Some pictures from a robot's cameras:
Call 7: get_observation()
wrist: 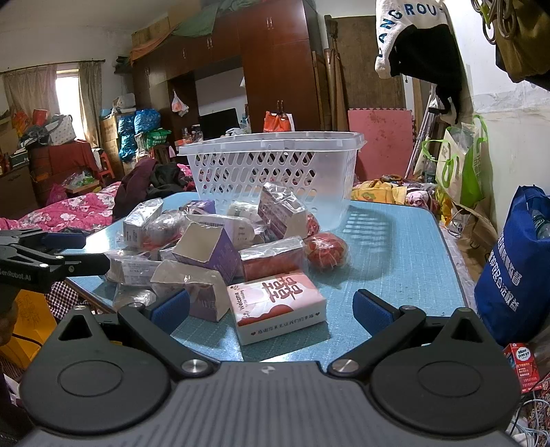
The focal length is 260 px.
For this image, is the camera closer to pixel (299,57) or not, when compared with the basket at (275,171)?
nope
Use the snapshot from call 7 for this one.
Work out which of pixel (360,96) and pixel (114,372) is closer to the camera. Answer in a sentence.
When pixel (360,96) and pixel (114,372) are compared by distance to the camera, the closer is pixel (114,372).
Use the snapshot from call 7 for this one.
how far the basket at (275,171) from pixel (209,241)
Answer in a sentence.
The real-world distance between the basket at (275,171) and pixel (209,241) is approximately 0.16 m.
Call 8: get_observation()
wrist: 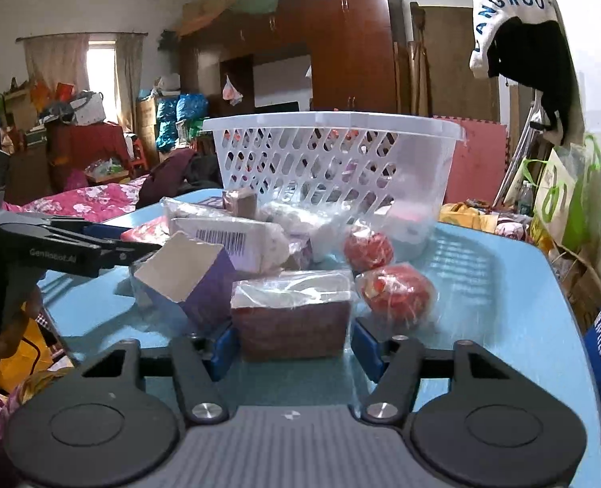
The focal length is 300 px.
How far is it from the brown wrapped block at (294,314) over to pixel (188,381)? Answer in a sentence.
The brown wrapped block at (294,314) and pixel (188,381) are 0.06 m apart.
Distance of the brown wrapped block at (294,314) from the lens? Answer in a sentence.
Looking through the camera, the brown wrapped block at (294,314) is about 0.12 m away.
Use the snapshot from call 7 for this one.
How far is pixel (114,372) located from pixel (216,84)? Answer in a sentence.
A string stretched from pixel (114,372) to pixel (216,84) would measure 3.73 m.
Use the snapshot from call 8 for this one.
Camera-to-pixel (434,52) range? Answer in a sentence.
Measured from the camera, pixel (434,52) is 2.19 m away.
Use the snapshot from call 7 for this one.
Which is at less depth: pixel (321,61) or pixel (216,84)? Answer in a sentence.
Depth-wise, of pixel (321,61) and pixel (216,84), the nearer is pixel (321,61).
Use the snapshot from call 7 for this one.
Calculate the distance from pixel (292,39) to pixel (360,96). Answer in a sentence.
The straight-line distance between pixel (292,39) and pixel (360,96) is 1.00 m.
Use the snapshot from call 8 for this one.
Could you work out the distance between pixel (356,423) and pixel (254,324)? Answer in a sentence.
The 3D distance between pixel (356,423) and pixel (254,324) comes to 0.07 m.
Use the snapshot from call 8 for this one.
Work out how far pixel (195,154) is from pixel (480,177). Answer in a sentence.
From pixel (195,154) to pixel (480,177) it is 2.34 m.
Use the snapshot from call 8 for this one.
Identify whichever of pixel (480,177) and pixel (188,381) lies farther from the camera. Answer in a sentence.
Comparing how far pixel (480,177) and pixel (188,381) are from the camera, the farther is pixel (480,177).
